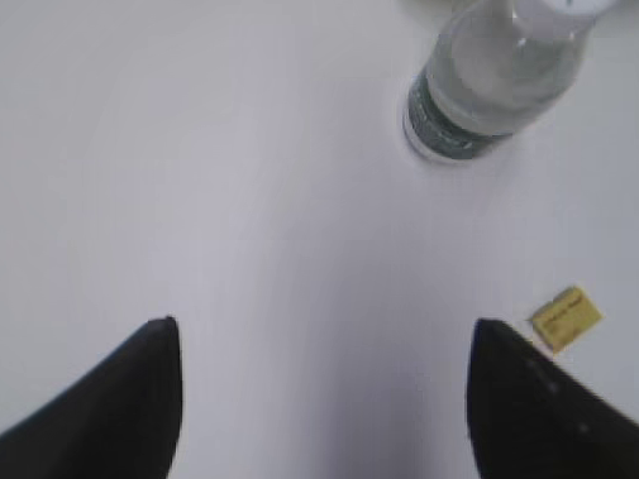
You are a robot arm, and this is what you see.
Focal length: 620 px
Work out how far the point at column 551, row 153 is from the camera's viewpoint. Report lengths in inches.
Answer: Somewhere near 14.3in.
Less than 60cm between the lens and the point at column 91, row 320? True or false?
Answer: True.
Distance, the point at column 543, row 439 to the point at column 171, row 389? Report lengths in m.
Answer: Approximately 0.062m.
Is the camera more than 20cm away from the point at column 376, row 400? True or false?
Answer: True.
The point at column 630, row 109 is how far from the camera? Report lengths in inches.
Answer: 14.4in from the camera.
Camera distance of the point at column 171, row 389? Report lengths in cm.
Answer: Looks like 11.3cm.
